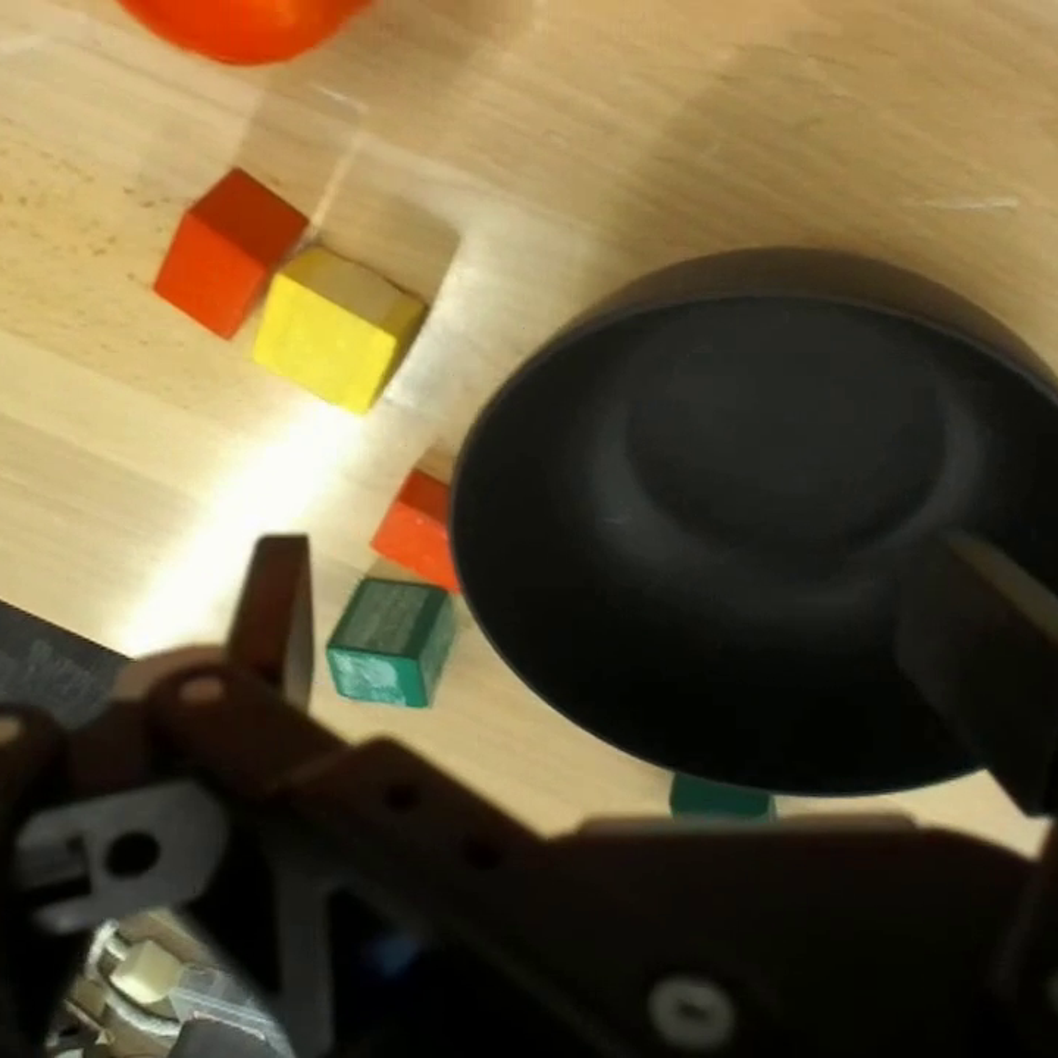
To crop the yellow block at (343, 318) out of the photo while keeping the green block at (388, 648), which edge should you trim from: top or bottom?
Top.
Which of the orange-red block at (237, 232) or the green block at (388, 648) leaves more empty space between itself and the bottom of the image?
The orange-red block.
